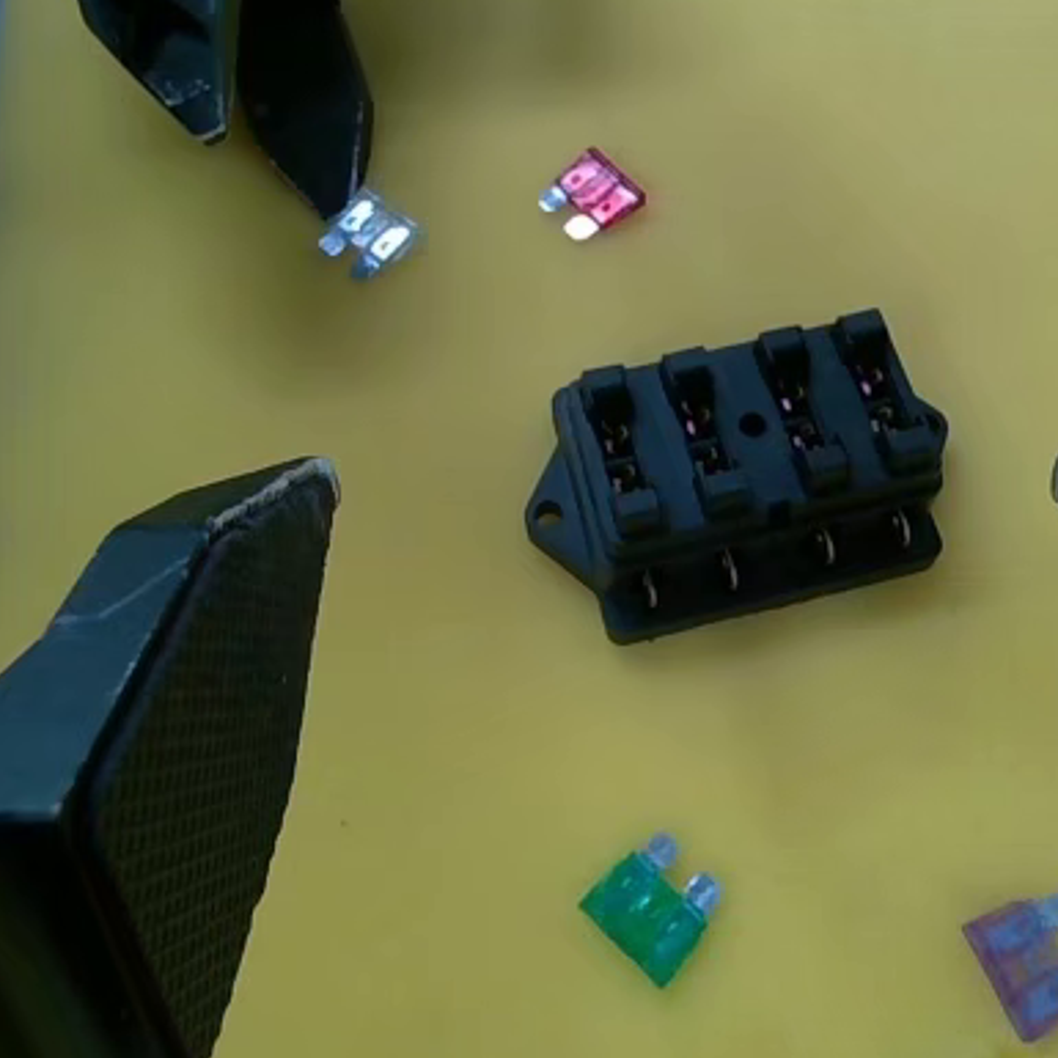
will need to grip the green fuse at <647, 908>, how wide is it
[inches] 0.7 in.
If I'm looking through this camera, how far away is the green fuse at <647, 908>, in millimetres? 173 mm.
